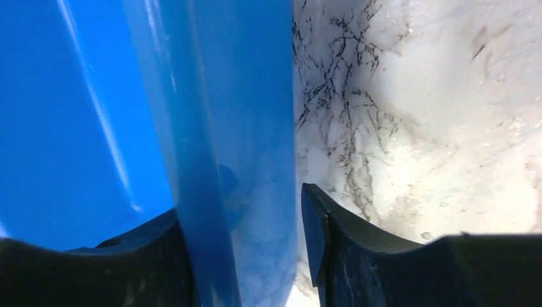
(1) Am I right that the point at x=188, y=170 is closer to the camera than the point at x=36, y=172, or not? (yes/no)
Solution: Yes.
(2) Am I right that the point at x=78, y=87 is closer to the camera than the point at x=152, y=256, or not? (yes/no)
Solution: No.
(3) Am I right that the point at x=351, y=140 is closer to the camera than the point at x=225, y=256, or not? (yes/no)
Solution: No.
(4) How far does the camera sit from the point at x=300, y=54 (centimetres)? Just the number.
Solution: 17.6
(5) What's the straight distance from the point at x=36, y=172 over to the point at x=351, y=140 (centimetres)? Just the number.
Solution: 30.8
